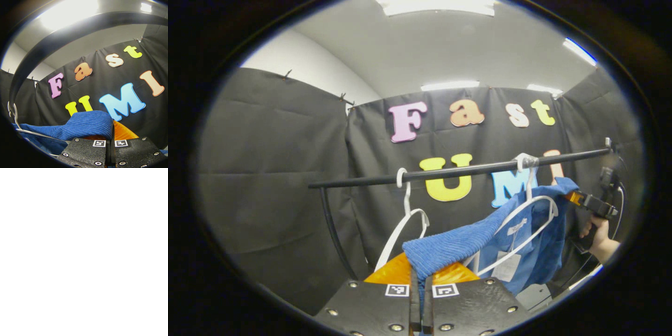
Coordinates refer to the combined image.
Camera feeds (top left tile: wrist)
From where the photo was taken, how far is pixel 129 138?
0.213 ft

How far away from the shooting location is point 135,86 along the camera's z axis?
1.988 feet

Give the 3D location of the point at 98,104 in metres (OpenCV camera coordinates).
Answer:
(0.133, 0.228, 0.715)

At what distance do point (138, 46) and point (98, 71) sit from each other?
737 mm

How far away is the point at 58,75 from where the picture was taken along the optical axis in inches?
41.78

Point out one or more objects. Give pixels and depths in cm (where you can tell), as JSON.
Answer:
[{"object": "sweater", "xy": [91, 123], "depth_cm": 11.3}, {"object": "rail", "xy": [81, 30]}]

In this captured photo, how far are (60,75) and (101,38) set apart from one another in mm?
1905

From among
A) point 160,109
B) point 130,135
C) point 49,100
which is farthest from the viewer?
point 49,100

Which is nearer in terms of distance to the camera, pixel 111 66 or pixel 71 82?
pixel 111 66

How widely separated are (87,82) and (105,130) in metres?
0.78

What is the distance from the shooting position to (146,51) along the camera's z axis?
2.128 ft

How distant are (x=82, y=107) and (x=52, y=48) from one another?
2011 millimetres

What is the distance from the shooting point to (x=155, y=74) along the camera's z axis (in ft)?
1.75

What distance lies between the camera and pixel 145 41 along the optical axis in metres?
0.60

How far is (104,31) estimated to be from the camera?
163.9cm

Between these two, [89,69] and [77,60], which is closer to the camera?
[89,69]

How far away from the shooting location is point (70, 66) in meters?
1.07

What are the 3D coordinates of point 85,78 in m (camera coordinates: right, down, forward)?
(0.022, -0.080, 0.897)
